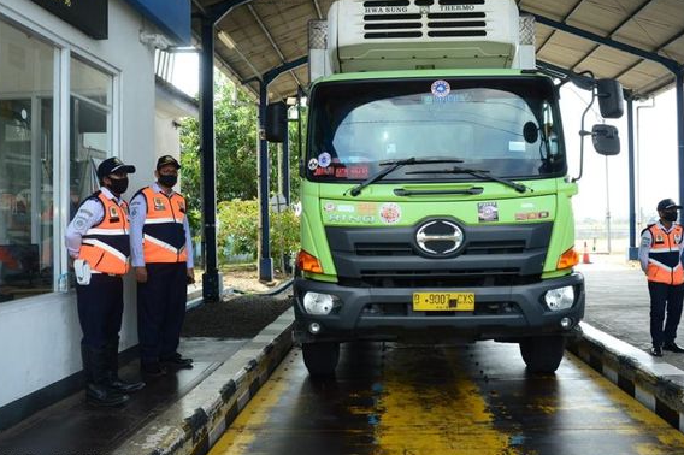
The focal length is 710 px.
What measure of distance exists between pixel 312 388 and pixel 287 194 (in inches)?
597

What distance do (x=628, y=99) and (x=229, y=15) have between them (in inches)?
558

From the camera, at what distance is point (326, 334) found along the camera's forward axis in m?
5.43

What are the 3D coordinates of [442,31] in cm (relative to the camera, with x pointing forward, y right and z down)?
(619, 89, -172)

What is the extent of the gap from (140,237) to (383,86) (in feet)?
7.79

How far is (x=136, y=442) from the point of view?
412cm

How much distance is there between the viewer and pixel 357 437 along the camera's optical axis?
16.1 feet

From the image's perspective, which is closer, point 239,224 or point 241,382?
point 241,382

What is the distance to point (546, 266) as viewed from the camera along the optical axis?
5.34 m

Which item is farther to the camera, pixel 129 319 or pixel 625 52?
pixel 625 52

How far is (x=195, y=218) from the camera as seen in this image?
23816 millimetres

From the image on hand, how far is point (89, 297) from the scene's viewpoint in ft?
16.8

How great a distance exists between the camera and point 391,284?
5.37 meters

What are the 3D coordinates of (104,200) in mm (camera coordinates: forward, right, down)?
(5247, -1757, -201)

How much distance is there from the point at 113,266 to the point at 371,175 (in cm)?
204

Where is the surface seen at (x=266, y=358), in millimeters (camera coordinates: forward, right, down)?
(7001, -738, 1281)

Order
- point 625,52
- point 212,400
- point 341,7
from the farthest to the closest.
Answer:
point 625,52, point 341,7, point 212,400

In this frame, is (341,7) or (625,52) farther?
(625,52)

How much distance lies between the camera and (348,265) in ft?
17.5

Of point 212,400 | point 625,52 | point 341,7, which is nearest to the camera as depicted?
point 212,400

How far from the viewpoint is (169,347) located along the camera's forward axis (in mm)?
6462

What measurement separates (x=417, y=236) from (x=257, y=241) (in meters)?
15.4

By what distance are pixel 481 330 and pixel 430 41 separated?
2.57m
